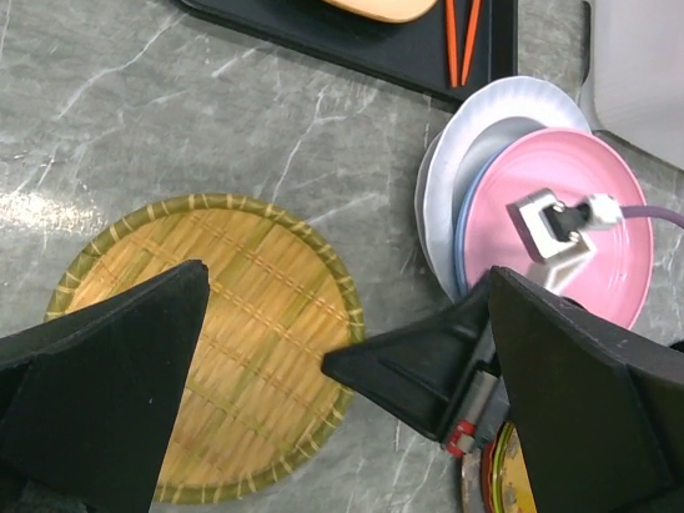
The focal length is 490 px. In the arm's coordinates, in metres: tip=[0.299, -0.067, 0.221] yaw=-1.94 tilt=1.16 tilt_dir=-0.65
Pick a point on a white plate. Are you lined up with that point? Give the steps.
White plate: at (522, 101)
Where the gripper would land if lowered vertically: (190, 293)
Error right in the picture ≈ 0.229 m
Error up in the picture ≈ 0.159 m
Picture right, in the arm's axes = (cos(yaw), sin(yaw)) = (cos(-1.94), sin(-1.94)) = (-0.361, -0.933)
Picture up, in the arm's axes = (-sin(yaw), cos(yaw)) = (0.933, -0.361)
Move = error right * picture right + error up * picture up = 0.229 * (-0.361, -0.933) + 0.159 * (0.933, -0.361) = (0.066, -0.271) m
Target = tip + move = (0.299, -0.067) + (0.066, -0.271) = (0.365, -0.338) m
Length of the move = sqrt(0.066^2 + (-0.271)^2) = 0.279 m
Lined up (within 0.02 m)? 0.279 >= 0.02, so no
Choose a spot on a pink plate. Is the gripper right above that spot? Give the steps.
Pink plate: at (569, 162)
Where the gripper would land if lowered vertically: (190, 293)
Error right in the picture ≈ 0.285 m
Error up in the picture ≈ 0.117 m
Picture right, in the arm's axes = (cos(yaw), sin(yaw)) = (cos(-1.94), sin(-1.94)) = (-0.361, -0.933)
Picture up, in the arm's axes = (-sin(yaw), cos(yaw)) = (0.933, -0.361)
Move = error right * picture right + error up * picture up = 0.285 * (-0.361, -0.933) + 0.117 * (0.933, -0.361) = (0.006, -0.308) m
Target = tip + move = (0.299, -0.067) + (0.006, -0.308) = (0.305, -0.375) m
Length of the move = sqrt(0.006^2 + (-0.308)^2) = 0.308 m
Lined up (within 0.02 m)? 0.308 >= 0.02, so no
